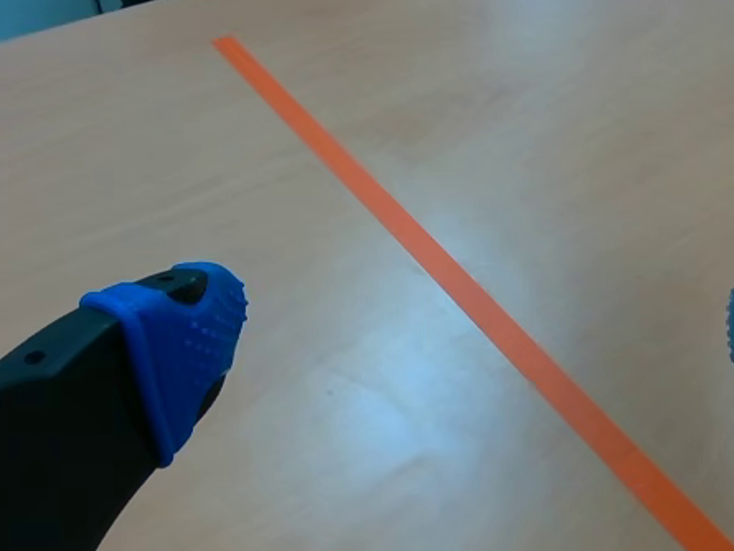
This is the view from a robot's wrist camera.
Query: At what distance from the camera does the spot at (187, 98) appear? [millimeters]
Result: Approximately 515 mm.
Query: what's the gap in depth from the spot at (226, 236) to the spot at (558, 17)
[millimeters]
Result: Approximately 164 mm.
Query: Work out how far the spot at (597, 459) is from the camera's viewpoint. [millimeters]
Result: Approximately 316 mm.
